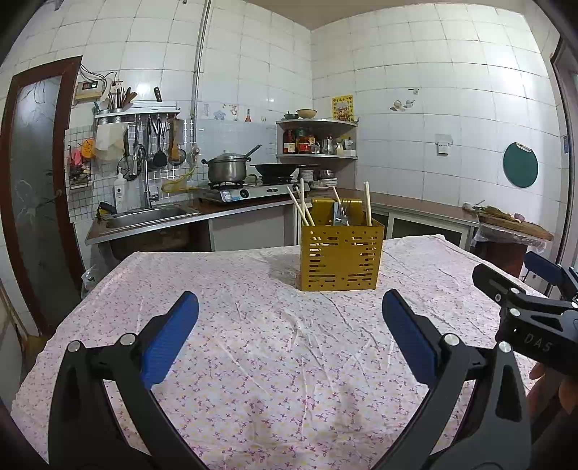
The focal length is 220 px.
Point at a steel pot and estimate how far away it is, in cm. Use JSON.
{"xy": [227, 167], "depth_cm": 124.8}
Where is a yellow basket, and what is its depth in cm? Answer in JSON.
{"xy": [340, 258], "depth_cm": 39.9}
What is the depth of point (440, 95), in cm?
124.6
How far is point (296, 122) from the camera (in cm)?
183.3
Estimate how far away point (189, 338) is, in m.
0.270
